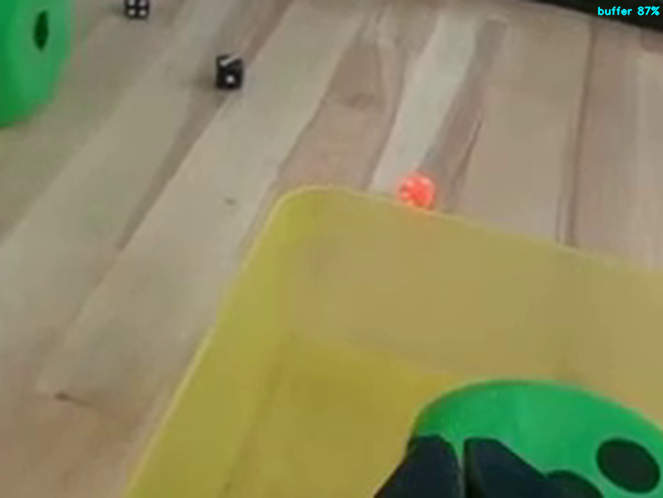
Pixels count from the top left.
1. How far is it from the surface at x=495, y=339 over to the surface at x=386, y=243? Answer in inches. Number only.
2.1
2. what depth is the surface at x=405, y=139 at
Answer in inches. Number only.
19.1
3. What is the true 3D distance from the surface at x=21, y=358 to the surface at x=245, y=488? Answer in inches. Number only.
3.9
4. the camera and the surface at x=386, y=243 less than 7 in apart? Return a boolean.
False
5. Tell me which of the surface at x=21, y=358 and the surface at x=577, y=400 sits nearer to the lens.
surface at x=577, y=400
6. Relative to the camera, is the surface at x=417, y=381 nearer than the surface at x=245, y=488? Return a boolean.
False
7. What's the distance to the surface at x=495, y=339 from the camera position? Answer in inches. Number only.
13.3
